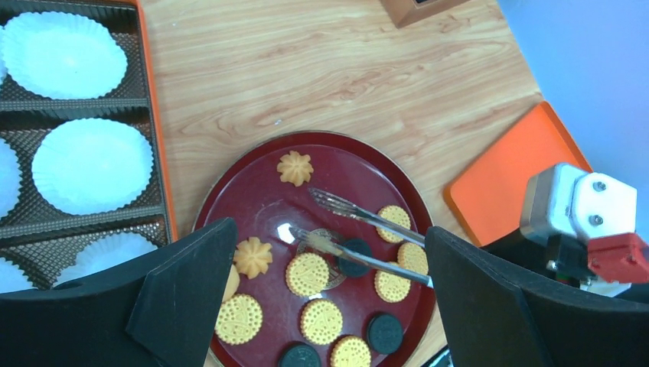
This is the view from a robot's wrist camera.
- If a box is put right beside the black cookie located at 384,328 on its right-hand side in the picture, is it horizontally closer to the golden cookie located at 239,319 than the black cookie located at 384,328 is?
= no
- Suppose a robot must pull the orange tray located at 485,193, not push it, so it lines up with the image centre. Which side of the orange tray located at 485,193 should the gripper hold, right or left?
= left
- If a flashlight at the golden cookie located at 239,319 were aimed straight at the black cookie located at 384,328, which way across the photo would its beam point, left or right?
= right
